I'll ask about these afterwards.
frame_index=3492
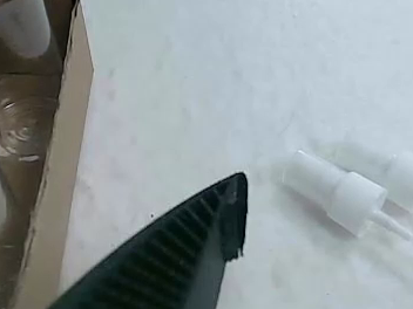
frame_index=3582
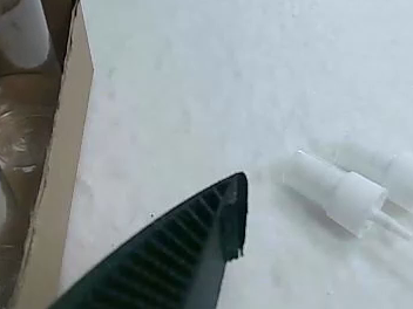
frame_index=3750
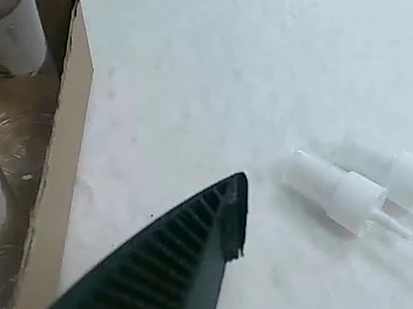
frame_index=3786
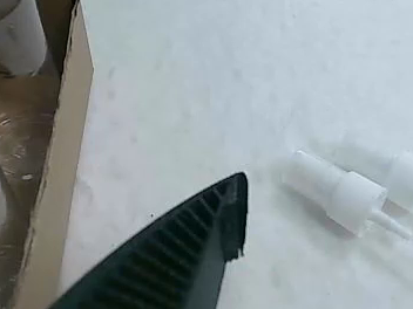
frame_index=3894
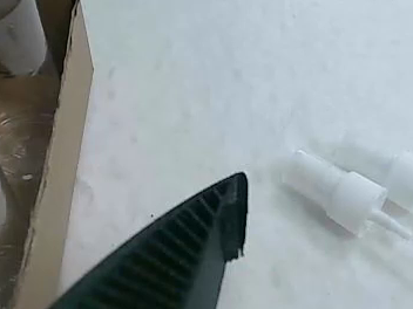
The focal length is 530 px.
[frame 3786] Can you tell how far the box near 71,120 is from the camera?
Roughly 24.0 cm.
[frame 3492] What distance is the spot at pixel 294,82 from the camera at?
27.1 cm or so.
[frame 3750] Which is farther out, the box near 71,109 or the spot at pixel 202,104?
The spot at pixel 202,104.
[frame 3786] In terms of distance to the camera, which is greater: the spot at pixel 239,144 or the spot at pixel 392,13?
I'd go with the spot at pixel 392,13.
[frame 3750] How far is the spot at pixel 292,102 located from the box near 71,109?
approx 10.6 cm
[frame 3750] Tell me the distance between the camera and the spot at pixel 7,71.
Estimated at 23.0 cm.
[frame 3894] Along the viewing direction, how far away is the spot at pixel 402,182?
I'd say 23.7 cm.
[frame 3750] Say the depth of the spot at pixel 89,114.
I'd estimate 26.0 cm.
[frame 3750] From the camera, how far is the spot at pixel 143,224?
About 22.6 cm from the camera.
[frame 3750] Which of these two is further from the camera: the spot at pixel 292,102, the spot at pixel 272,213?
The spot at pixel 292,102 is further away.
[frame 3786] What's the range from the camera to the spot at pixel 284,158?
It's about 26.7 cm away.
